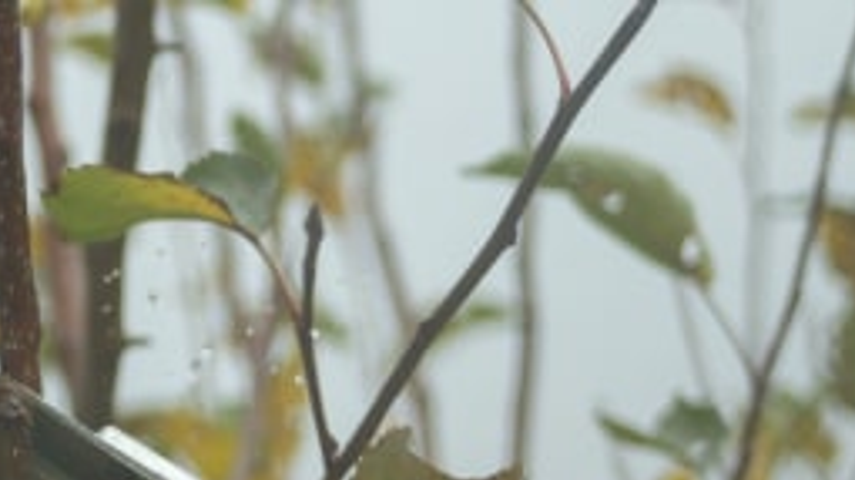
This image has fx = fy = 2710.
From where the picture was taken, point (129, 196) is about 616 mm away.
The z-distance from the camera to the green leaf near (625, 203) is 729 mm.
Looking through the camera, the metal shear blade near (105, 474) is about 573 mm away.
